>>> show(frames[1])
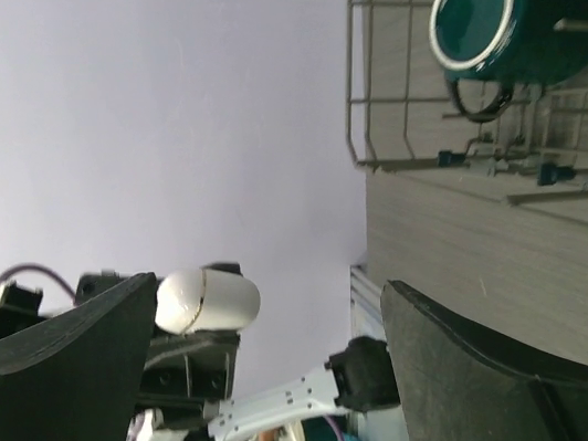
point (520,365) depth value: 6.9 cm
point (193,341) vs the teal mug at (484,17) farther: The teal mug at (484,17)
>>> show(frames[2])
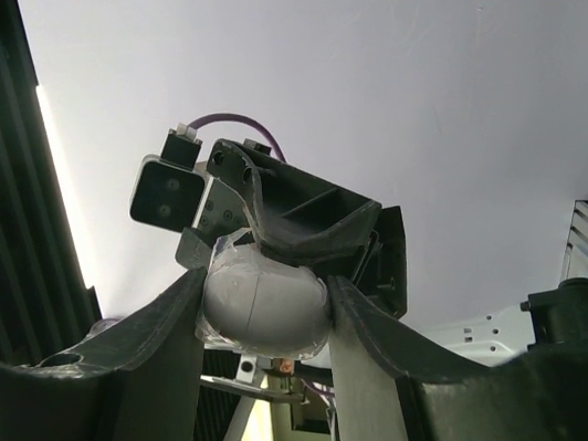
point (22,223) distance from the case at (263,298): 221.7 cm
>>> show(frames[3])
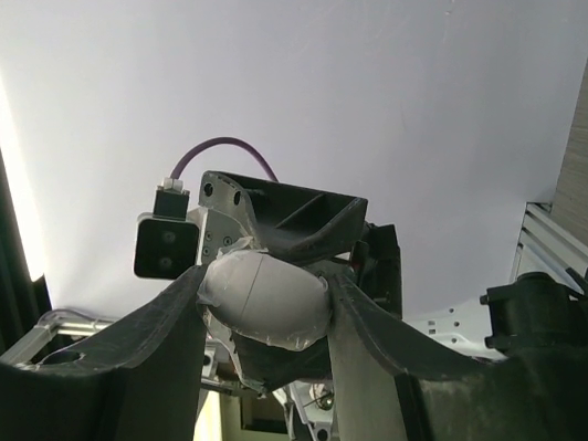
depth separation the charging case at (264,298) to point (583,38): 50.4 cm
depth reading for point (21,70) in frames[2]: 206.3 cm
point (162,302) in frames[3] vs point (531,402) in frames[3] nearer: Point (531,402) in frames[3]
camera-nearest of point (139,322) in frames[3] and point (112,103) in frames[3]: Point (139,322) in frames[3]
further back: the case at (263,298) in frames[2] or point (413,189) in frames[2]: Point (413,189) in frames[2]
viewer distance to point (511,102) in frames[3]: 68.3 cm
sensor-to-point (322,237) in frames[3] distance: 18.6 cm
